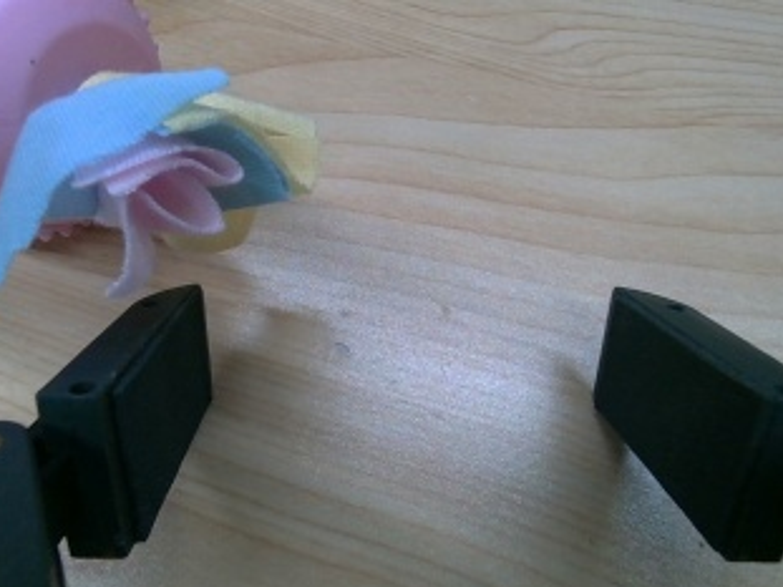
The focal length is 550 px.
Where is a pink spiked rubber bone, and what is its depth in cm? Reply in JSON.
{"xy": [154, 180], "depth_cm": 5.9}
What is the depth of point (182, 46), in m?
0.148
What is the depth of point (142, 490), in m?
0.065
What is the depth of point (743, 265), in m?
0.115
